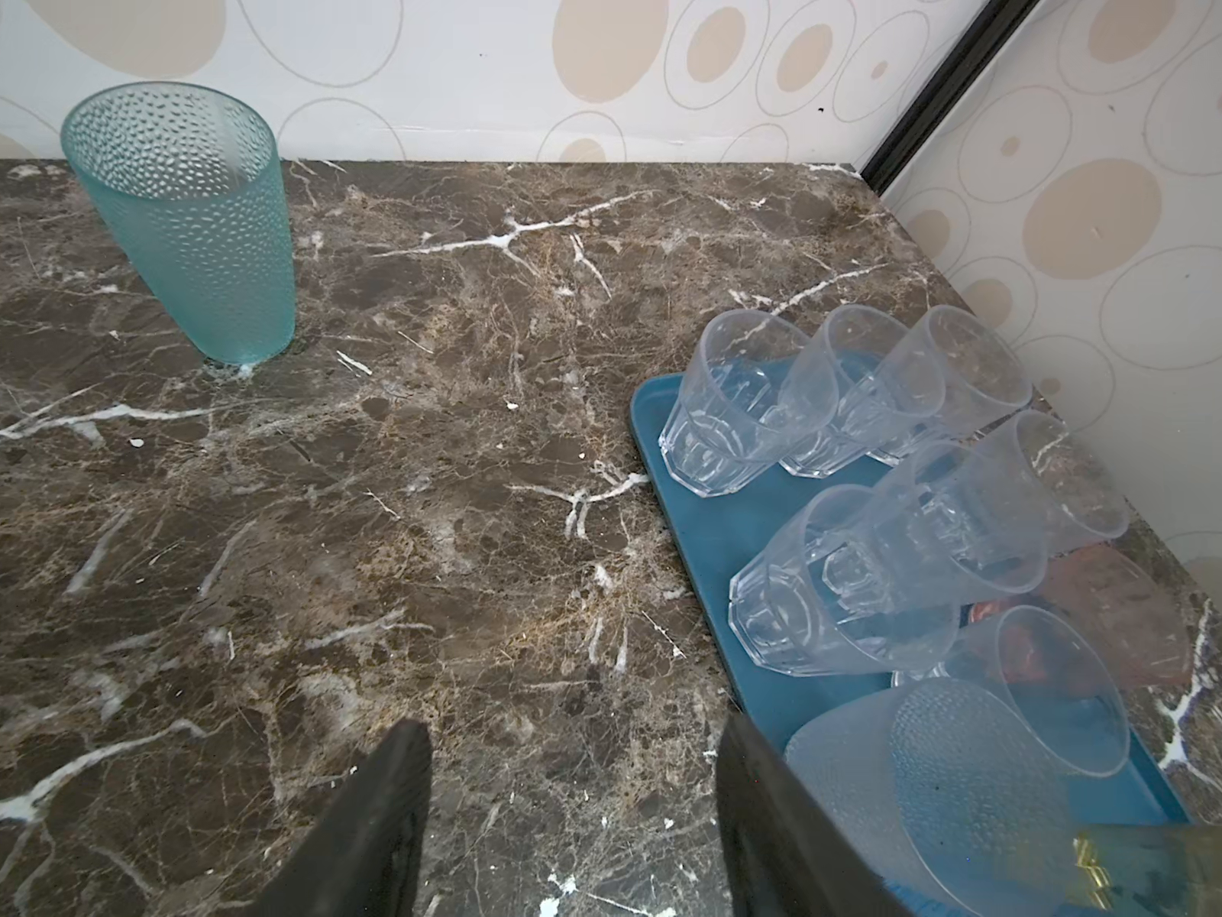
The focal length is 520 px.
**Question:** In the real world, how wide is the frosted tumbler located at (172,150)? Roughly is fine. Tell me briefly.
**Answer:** Close to 8 cm.

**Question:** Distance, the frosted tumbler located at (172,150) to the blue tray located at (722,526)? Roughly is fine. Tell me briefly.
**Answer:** approx 36 cm

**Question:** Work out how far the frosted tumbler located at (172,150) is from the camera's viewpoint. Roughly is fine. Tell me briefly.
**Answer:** Estimated at 25 cm.

